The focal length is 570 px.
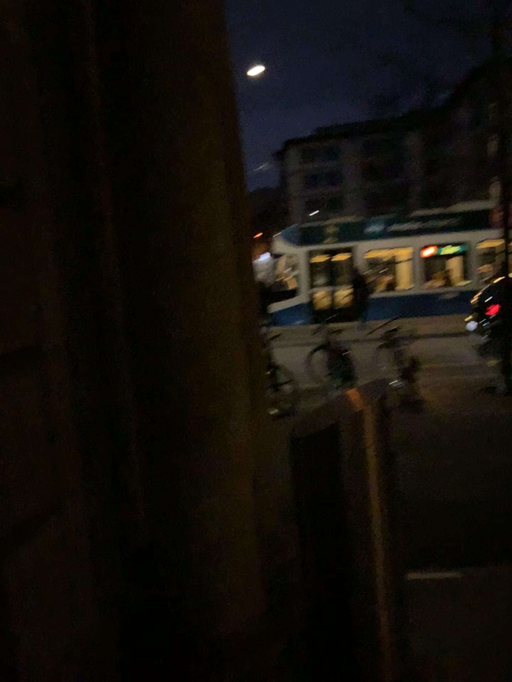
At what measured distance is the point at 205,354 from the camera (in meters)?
1.88

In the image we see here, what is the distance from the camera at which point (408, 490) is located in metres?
4.15

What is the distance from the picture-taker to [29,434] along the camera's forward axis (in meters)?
1.80

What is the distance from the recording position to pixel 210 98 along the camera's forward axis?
190 centimetres

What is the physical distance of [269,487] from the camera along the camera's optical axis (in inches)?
105

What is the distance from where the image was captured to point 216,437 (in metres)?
1.91

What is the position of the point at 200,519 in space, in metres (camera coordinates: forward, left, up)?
(1.92, 0.18, -0.63)

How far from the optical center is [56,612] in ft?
6.16

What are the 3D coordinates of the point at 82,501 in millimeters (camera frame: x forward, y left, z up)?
(2105, 636, -618)

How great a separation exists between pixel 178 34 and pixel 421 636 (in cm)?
235

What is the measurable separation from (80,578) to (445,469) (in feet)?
11.0

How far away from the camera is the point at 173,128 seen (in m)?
1.81

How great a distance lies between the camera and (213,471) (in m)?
1.92

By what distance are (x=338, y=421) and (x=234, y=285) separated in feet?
1.93

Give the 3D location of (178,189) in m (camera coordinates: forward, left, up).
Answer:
(1.82, 0.24, 0.46)
